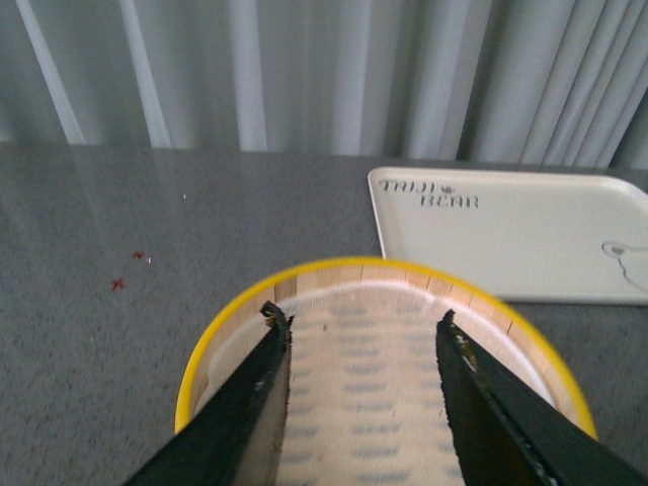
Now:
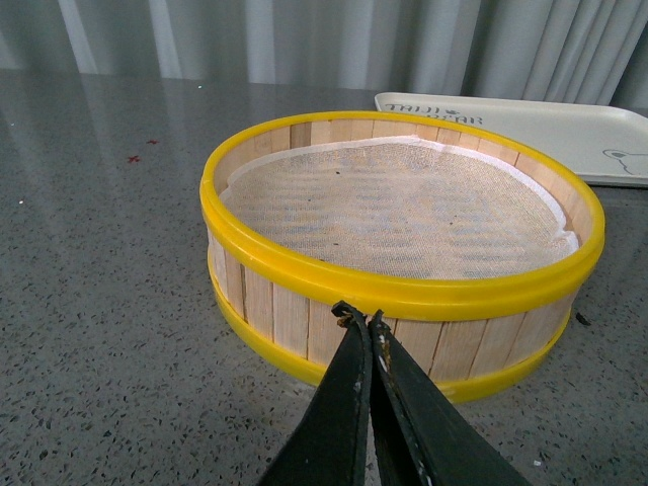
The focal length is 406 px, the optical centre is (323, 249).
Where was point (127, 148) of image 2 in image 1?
[111, 266]
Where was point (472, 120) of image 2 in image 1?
[468, 202]
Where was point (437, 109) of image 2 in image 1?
[433, 186]
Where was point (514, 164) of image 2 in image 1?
[507, 332]
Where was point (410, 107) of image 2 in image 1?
[405, 185]
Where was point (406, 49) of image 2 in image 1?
[400, 116]
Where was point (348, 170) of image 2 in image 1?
[336, 322]
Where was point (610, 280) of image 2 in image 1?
hidden
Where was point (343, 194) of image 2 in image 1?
[330, 365]
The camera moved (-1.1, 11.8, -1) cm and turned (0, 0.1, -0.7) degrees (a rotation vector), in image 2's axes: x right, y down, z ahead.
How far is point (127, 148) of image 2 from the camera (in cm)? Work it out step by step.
Same point in image 1: (111, 266)
Lens distortion: small
Corrected for the turn = (111, 266) rotated by (0, -0.1, 0.7) degrees = (110, 263)
Parallax in y = 263 - 148 = 115 px
Pixels from centre = 263 - 249 = 14 px
Depth = (focal length · move down - pixels from centre · move ahead) / parallax = (406 · 11.8 - 14 · (-1)) / 115 = (4790.8 - (-14)) / 115 = 4804.8 / 115 = 41.8 cm
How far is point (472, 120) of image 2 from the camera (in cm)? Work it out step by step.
Same point in image 1: (468, 202)
Lens distortion: small
Corrected for the turn = (468, 202) rotated by (0, -0.1, 0.7) degrees = (468, 204)
Parallax in y = 204 - 120 = 84 px
Pixels from centre = 204 - 249 = -45 px
Depth = (focal length · move down - pixels from centre · move ahead) / parallax = (406 · 11.8 - (-45) · (-1)) / 84 = (4790.8 - 45) / 84 = 4745.8 / 84 = 56.5 cm
